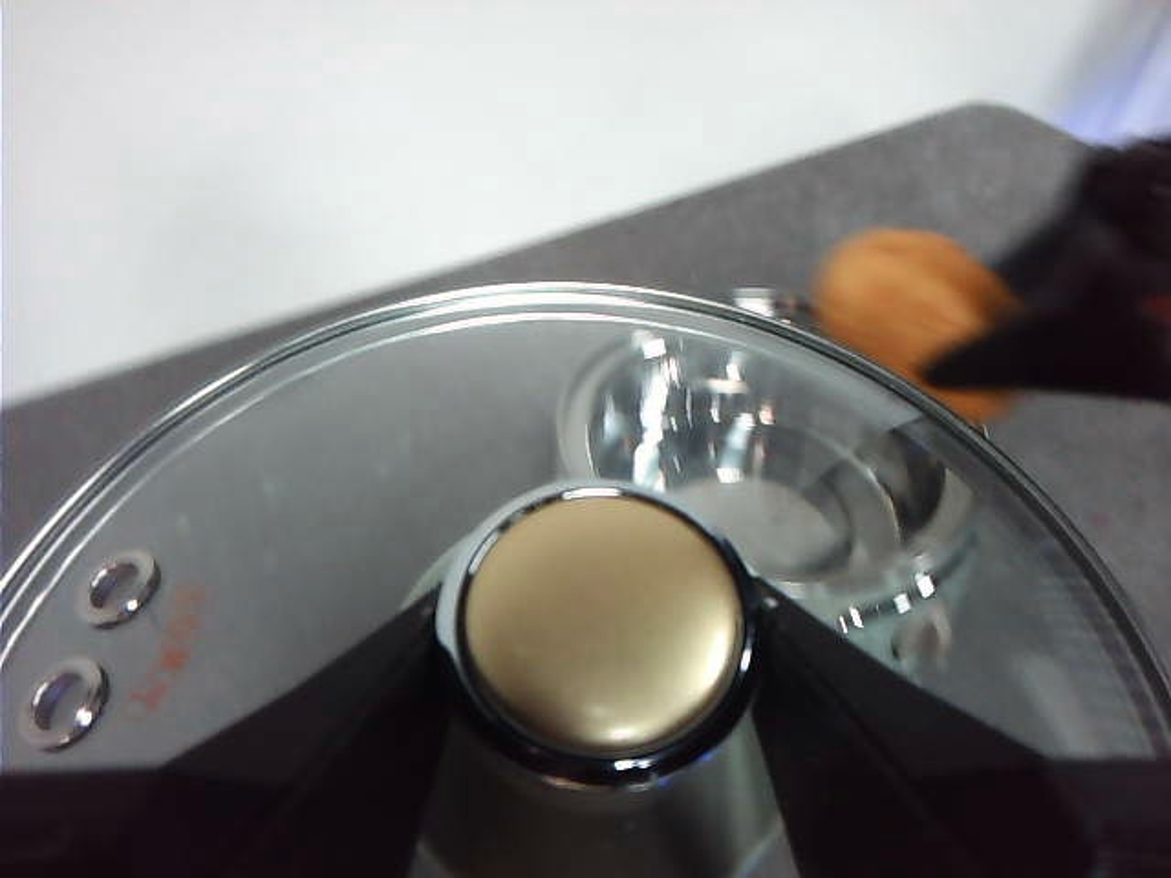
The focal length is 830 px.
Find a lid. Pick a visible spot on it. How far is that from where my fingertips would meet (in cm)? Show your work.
Where the fingertips would meet: pixel (598, 608), depth ≈ 13.3 cm
Lid: pixel (319, 485), depth ≈ 19.5 cm
Ahead = object depth - fingertip depth = 19.5 - 13.3 = 6.2 cm
Right of the fingertips ≈ -6.5 cm
Down from the fingertips ≈ -1.6 cm
Distance = sqrt(ahead^2 + right^2 + down^2) = sqrt(6.2^2 + (-6.5)^2 + (-1.6)^2) = 9.1 cm
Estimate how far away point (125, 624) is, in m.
0.168
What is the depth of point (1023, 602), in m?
0.177
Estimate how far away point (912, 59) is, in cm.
96.6
